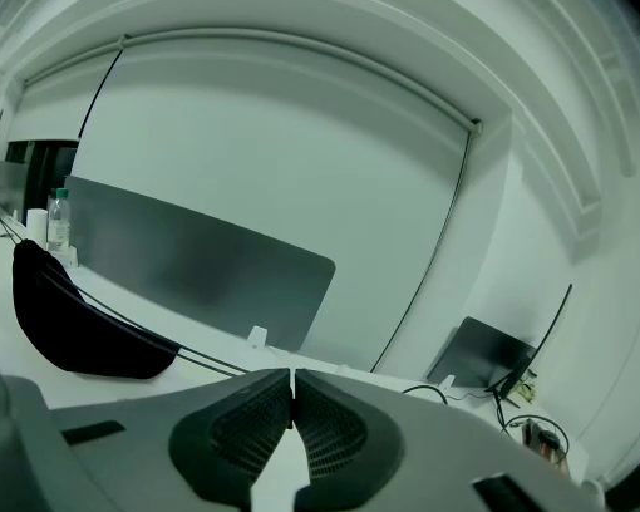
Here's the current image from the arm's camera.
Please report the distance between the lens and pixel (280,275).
Estimated at 372 mm.
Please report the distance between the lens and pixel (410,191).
Estimated at 660 mm.
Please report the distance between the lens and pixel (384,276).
Estimated at 695 mm.
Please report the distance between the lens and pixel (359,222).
Estimated at 653 mm.
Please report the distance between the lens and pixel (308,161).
Estimated at 603 mm.
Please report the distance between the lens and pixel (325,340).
Estimated at 704 mm.
